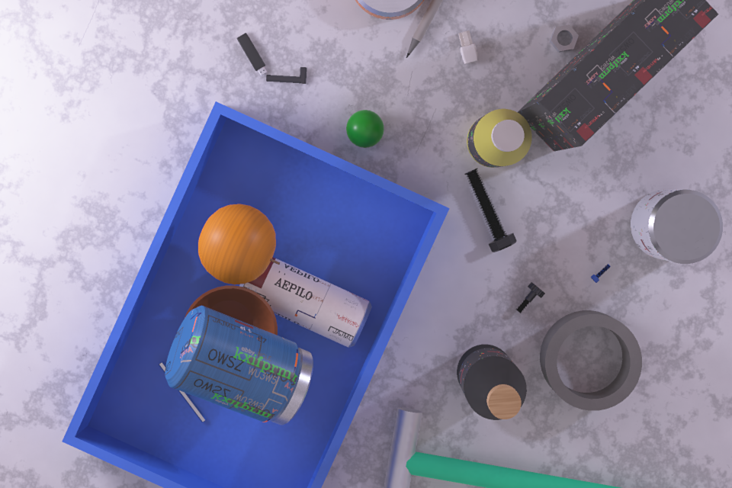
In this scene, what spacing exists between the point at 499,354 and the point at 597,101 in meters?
0.29

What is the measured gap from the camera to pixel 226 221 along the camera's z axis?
58.44 inches

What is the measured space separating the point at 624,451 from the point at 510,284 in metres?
0.22

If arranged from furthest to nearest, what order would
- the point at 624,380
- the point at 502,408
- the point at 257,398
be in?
1. the point at 624,380
2. the point at 257,398
3. the point at 502,408

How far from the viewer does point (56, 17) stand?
1592 millimetres

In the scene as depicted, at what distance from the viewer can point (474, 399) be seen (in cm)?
145.0

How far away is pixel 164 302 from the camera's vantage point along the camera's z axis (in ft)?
5.25

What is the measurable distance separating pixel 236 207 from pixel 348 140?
165mm

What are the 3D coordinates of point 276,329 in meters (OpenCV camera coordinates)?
(-0.092, 0.087, 1.544)

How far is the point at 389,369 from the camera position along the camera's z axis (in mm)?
1606

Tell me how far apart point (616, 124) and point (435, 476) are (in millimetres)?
418

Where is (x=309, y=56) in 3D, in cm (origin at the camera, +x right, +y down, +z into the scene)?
(-6.0, -19.9, 159.3)

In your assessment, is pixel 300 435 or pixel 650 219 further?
pixel 300 435

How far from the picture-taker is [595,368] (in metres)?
1.61

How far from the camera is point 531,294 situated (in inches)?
62.57

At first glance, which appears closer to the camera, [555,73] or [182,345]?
[182,345]

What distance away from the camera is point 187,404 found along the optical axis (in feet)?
5.26
